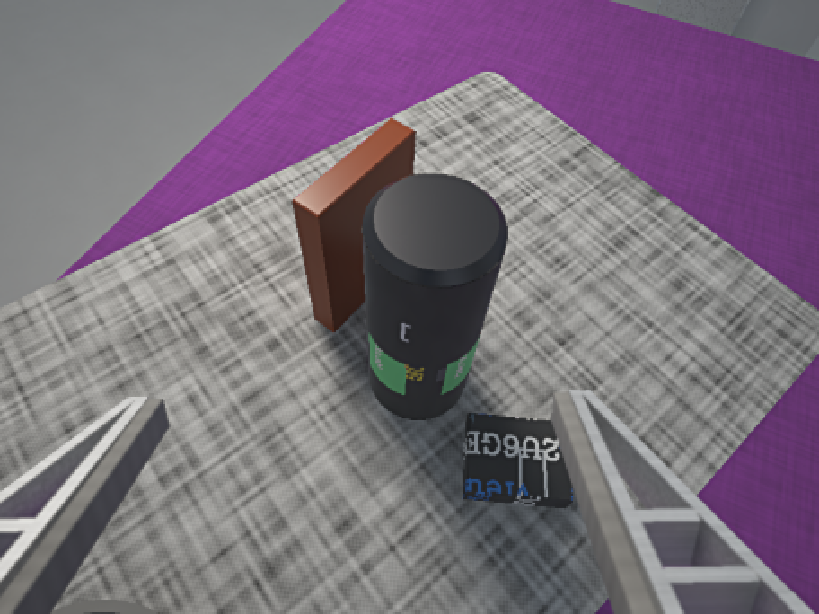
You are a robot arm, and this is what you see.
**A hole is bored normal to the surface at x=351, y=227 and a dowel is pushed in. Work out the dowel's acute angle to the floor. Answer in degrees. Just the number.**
0

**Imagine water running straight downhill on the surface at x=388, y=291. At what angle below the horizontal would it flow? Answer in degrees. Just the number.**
90

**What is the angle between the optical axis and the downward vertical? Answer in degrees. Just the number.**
31

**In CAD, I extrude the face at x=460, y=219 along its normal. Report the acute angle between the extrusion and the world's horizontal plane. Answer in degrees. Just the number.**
90

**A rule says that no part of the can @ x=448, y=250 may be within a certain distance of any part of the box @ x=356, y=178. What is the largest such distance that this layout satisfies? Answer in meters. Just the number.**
0.03

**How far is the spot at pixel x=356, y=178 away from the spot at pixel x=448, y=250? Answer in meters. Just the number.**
0.08

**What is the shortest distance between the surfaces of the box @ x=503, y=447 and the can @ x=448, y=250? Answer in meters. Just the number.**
0.01

